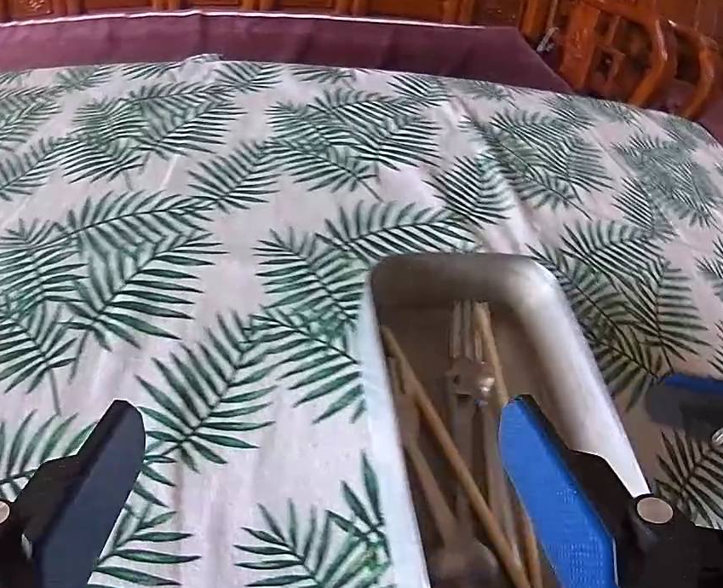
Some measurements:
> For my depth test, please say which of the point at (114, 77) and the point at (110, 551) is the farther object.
The point at (114, 77).
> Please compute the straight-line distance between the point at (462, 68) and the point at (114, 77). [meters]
Around 0.655 meters.
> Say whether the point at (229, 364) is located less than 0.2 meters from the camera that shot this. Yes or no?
No.
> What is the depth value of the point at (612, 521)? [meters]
Around 0.075 meters.
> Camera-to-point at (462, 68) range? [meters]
Around 0.929 meters.
